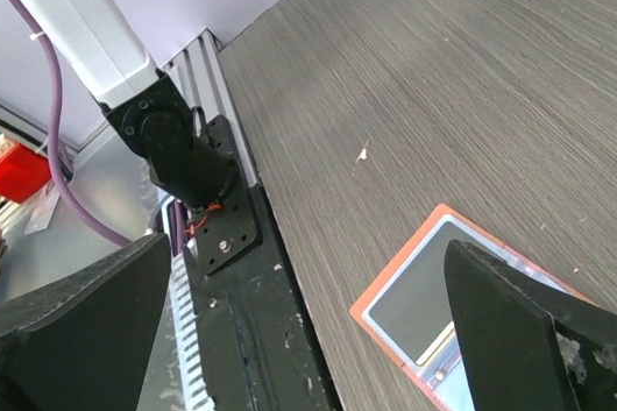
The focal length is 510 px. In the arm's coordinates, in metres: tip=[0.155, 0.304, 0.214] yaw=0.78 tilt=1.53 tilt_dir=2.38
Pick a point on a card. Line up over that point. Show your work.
Card: pixel (401, 311)
Going straight down, the gripper lands at: (503, 400)
Error right in the picture ~ -0.051 m
Error up in the picture ~ 0.062 m
Picture right, in the arm's axes = (cos(yaw), sin(yaw)) = (cos(0.78), sin(0.78)) = (0.711, 0.703)
Picture up, in the arm's axes = (-sin(yaw), cos(yaw)) = (-0.703, 0.711)
Move = error right * picture right + error up * picture up = -0.051 * (0.711, 0.703) + 0.062 * (-0.703, 0.711) = (-0.080, 0.008) m
Goal = tip + move = (0.155, 0.304) + (-0.080, 0.008) = (0.075, 0.312) m
Length of the move = sqrt((-0.080)**2 + 0.008**2) = 0.080 m
Already lined up (within 0.02 m)? 0.080 >= 0.02, so no
